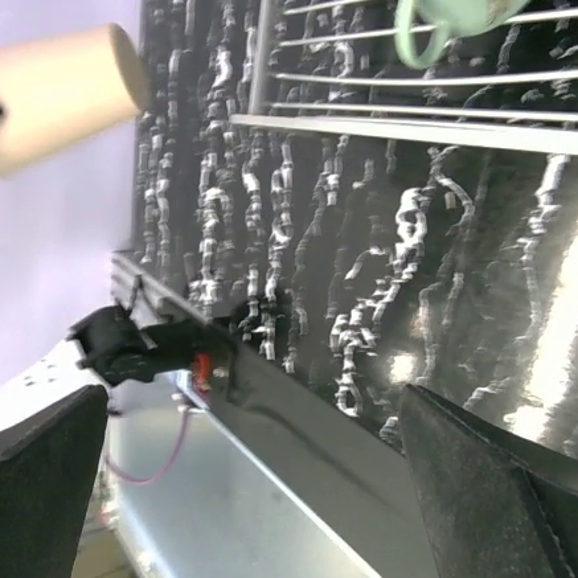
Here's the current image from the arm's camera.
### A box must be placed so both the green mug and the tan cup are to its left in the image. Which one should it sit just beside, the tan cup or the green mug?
The green mug.

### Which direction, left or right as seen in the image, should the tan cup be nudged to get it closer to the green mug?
Right.

